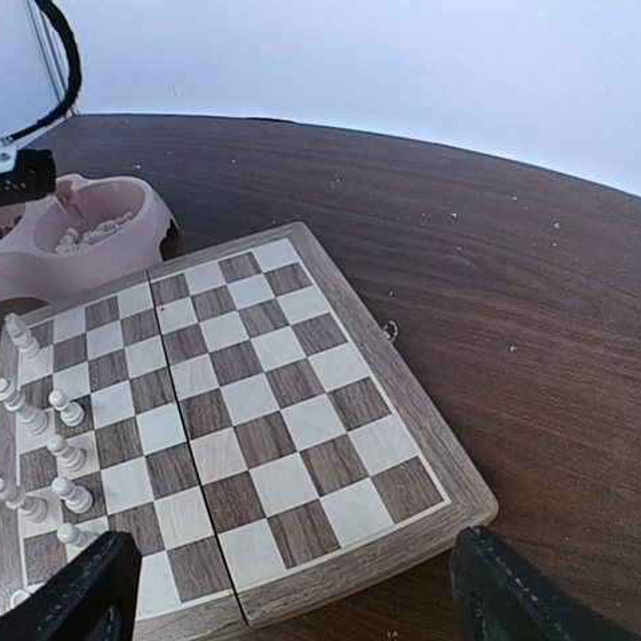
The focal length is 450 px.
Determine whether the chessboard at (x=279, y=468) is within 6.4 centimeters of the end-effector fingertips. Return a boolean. false
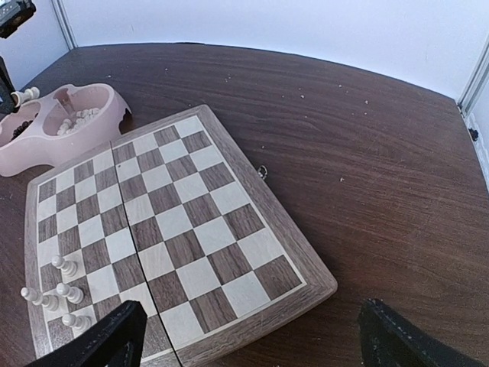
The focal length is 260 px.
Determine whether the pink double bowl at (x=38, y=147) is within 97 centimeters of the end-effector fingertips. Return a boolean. true
